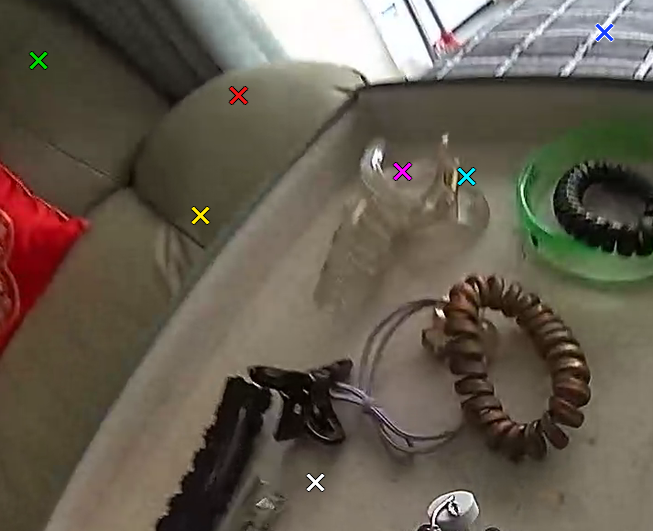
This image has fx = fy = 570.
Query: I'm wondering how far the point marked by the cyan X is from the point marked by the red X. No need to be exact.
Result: approx 47 centimeters
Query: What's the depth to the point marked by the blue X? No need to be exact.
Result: Estimated at 30 centimeters.
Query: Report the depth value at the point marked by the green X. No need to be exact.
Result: Approximately 94 centimeters.
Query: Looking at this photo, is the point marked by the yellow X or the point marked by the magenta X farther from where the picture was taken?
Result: My answer is the point marked by the yellow X.
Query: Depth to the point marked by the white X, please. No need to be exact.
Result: That's 18 centimeters.
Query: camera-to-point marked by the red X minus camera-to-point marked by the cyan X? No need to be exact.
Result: The gap is 41 centimeters.
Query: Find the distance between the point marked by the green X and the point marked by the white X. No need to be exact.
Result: That's roughly 107 centimeters.
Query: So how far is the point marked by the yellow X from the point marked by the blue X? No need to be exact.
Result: Approximately 40 centimeters.
